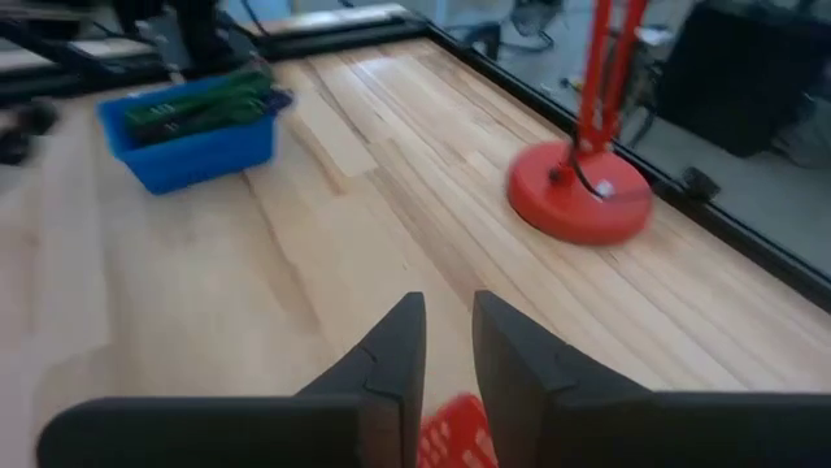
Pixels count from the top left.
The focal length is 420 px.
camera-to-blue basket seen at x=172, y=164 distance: 39.4 cm
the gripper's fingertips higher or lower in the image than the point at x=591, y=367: higher
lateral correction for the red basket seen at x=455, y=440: right
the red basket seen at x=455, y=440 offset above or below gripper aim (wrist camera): 13.3 cm down
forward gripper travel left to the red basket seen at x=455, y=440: 8.3 cm
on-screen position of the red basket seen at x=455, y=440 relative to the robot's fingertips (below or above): below
